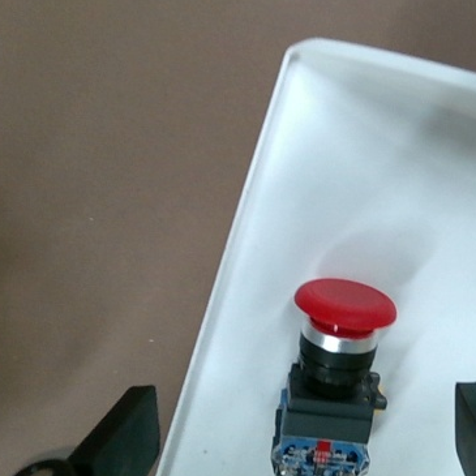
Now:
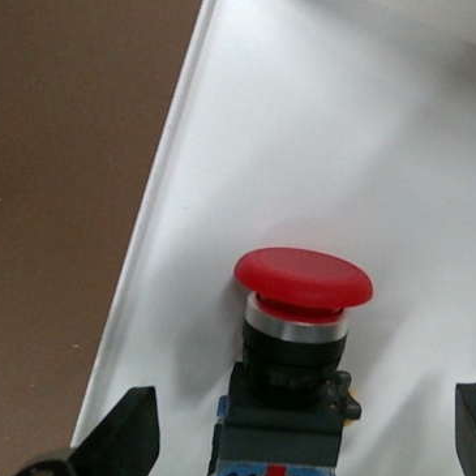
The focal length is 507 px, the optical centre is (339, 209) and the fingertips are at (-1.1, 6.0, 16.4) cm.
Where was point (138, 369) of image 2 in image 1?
[221, 367]
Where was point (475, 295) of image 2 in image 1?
out of view
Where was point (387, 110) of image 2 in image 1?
[414, 175]
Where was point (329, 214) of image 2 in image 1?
[367, 252]
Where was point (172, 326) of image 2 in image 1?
[247, 335]
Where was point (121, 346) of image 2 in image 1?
[209, 350]
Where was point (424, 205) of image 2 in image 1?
[440, 245]
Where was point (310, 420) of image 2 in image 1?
[348, 409]
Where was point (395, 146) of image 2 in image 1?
[419, 202]
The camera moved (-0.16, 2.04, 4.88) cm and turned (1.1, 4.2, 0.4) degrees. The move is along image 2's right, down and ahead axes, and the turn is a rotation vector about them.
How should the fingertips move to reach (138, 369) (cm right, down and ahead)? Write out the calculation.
Match in image 1: (221, 367)
Lens distortion: small
With the camera's turn undone = (221, 367) rotated by (-1.1, -4.2, -0.4) degrees = (181, 382)
Shift in x = 181 - 138 = 43 px
Pixels from centre = 181 - 339 = -158 px
Depth = (focal length * move right - pixels from centre * move ahead) / shift = (507 * (-0.16) - (-158) * 4.88) / 43 = (-81.12 - (-771.04)) / 43 = 689.92 / 43 = 16.0 cm
Right of the camera = (x - centre x) * depth / focal length = (138 - 339) * 16.0 / 507 = -6.3 cm
Down from the camera = (y - centre y) * depth / focal length = (369 - 209) * 16.0 / 507 = 5.0 cm
Offset = (right, down, depth) - fingertips = (-6.3, 5.0, 16.0) - (-1.1, 6.0, 16.4) = (-5.2, -1.0, -0.4) cm
Between the fingers? no
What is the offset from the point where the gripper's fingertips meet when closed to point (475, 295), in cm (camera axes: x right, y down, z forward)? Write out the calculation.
Match in image 1: out of view, so can't triangulate
Depth by eye: about 17.4 cm
Right of the camera = (x - centre x) * depth / focal length = (475 - 339) * 17.4 / 507 = 4.7 cm
Down from the camera = (y - centre y) * depth / focal length = (295 - 209) * 17.4 / 507 = 3.0 cm
Offset = (right, down, depth) - fingertips = (4.7, 3.0, 17.4) - (-1.1, 6.0, 16.4) = (5.8, -3.0, 1.0) cm
Between the fingers? no
